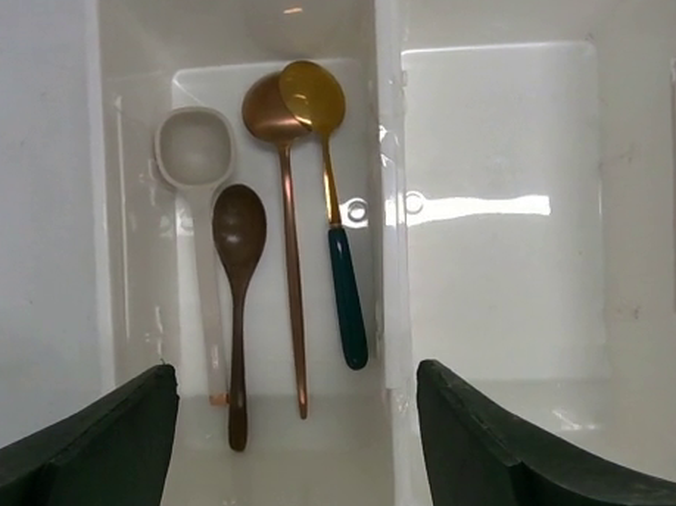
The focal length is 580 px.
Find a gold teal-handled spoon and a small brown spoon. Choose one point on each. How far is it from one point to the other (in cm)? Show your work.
Gold teal-handled spoon: at (311, 93), depth ≈ 33.7 cm
Small brown spoon: at (240, 222), depth ≈ 33.8 cm
Gap in the image plane ≈ 8.6 cm
Depth gap = 33.8 − 33.7 = 0.1 cm
Distance = √(gap in the image plane² + depth gap²) = √(8.6² + 0.1²) = 8.6 cm
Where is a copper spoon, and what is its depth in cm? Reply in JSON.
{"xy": [265, 118], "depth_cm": 34.0}
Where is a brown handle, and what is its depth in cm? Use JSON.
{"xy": [292, 255], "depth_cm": 34.9}
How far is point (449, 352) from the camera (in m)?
0.354
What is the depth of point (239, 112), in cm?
35.6
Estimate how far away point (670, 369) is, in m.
0.282
